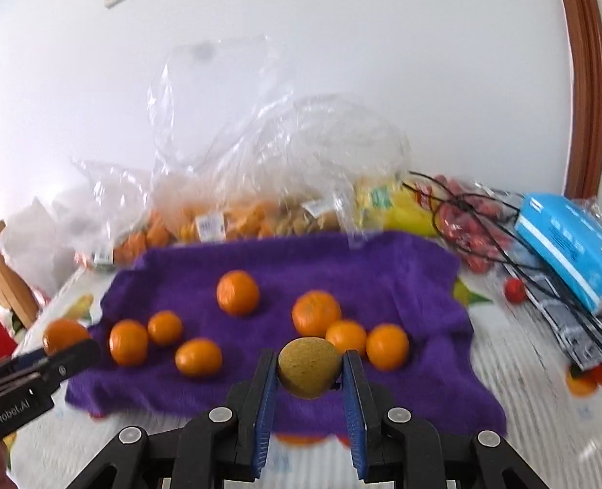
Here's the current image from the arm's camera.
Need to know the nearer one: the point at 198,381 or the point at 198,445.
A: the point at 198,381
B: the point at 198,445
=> B
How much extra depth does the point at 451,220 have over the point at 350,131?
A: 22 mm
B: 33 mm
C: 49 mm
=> C
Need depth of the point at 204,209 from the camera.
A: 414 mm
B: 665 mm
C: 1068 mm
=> A
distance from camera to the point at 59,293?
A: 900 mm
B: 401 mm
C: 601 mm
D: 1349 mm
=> B
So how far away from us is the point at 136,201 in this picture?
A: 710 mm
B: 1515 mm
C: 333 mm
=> C
